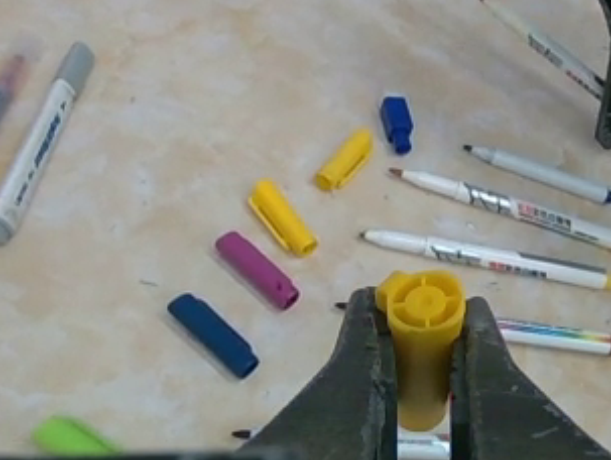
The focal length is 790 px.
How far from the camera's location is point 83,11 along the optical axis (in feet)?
1.456

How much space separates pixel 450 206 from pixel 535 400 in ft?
1.024

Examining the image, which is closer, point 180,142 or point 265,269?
point 265,269

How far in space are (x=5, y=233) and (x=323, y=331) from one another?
13.6 centimetres

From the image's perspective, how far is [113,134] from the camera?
392 millimetres

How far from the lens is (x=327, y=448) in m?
0.080

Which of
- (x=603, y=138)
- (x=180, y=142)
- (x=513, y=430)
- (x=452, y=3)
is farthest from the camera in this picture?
(x=452, y=3)

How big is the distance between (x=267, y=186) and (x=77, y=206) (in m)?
0.082

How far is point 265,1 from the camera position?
478mm

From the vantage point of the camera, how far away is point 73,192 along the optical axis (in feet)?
1.202

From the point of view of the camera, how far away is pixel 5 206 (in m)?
0.343

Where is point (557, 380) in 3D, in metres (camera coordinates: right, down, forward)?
(0.113, 0.068, 0.343)

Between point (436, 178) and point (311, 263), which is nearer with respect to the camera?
point (311, 263)

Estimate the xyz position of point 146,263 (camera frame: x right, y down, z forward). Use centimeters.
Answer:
(-6.6, 1.4, 34.9)

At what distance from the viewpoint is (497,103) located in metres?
0.456

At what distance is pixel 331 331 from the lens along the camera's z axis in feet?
1.118

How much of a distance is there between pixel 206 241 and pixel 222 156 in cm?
5.2
